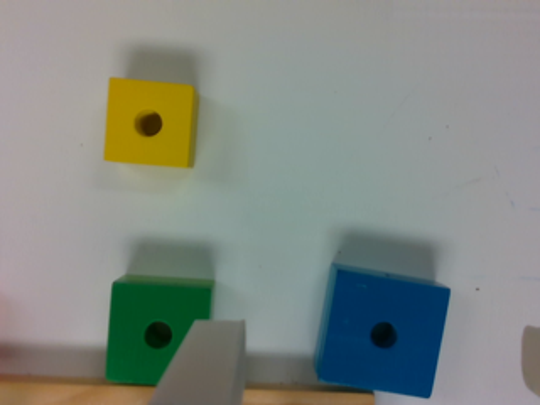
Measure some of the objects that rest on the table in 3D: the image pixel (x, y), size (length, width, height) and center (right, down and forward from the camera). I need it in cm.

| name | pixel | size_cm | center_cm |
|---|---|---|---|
| green cube | [149, 316] | [6.3, 5.9, 2.9] | [-6.7, 7.8, 32.8] |
| yellow cube | [147, 122] | [5.2, 4.9, 2.9] | [-7.1, -4.8, 32.4] |
| blue cube | [380, 331] | [7.2, 7.1, 3.0] | [6.8, 7.8, 33.0] |

